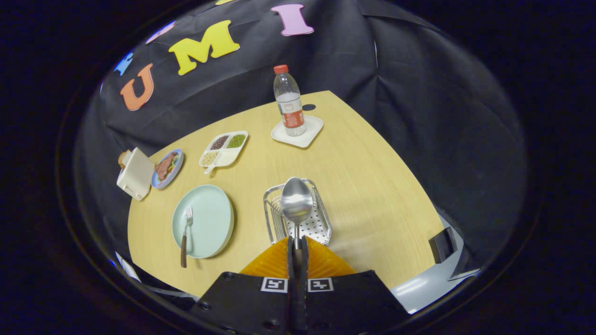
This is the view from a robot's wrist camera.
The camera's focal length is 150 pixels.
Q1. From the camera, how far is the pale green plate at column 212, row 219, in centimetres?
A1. From the viewpoint of this photo, the pale green plate at column 212, row 219 is 29.2 centimetres away.

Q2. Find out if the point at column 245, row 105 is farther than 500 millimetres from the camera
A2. yes

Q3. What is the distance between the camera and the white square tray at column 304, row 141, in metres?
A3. The white square tray at column 304, row 141 lies at roughly 0.407 metres from the camera.

